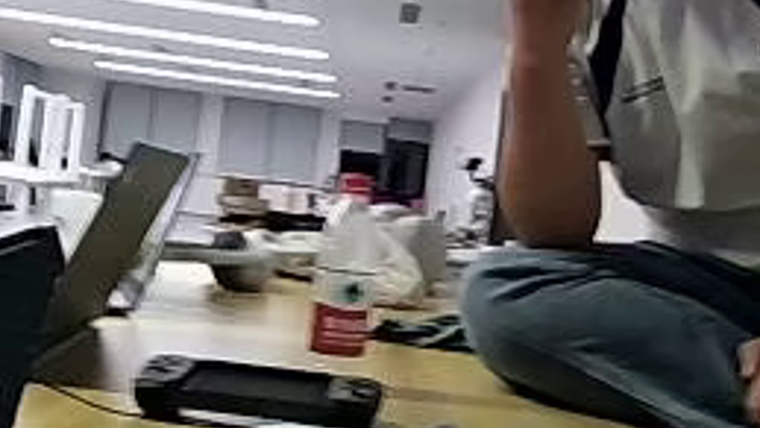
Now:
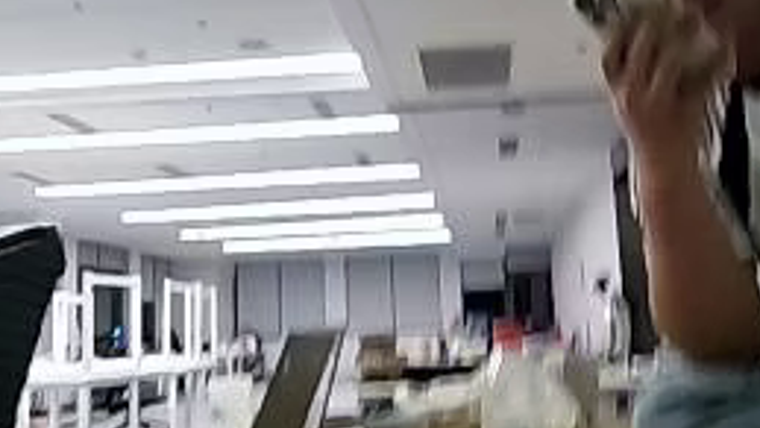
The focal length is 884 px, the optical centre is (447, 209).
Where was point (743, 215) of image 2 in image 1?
[603, 105]
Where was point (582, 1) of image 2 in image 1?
out of view
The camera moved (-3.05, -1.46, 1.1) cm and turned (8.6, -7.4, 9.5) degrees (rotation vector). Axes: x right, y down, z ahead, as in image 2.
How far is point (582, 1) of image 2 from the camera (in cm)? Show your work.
Same point in image 1: out of view, so can't triangulate
Depth by eye ≈ 82.5 cm
